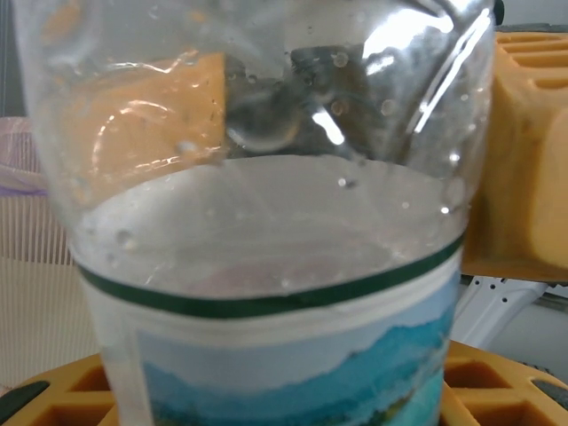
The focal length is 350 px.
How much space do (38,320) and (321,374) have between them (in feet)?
1.437

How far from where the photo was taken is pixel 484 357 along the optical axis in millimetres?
70

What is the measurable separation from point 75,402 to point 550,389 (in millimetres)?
81

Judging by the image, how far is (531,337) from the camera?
0.539m

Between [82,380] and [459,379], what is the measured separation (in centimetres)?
7.5

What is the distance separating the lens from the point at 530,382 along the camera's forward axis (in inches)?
2.41

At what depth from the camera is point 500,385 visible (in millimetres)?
62

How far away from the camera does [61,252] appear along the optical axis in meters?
0.351

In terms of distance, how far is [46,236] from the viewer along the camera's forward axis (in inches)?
13.41

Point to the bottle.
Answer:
(266, 266)

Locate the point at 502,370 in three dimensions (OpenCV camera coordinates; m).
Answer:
(0.042, 0.030, 0.065)

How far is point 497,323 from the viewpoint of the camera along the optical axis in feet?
1.264

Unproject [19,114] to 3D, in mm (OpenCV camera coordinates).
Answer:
(-505, -191, 671)

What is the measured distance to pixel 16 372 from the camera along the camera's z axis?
0.413 meters

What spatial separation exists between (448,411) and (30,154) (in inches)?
23.69
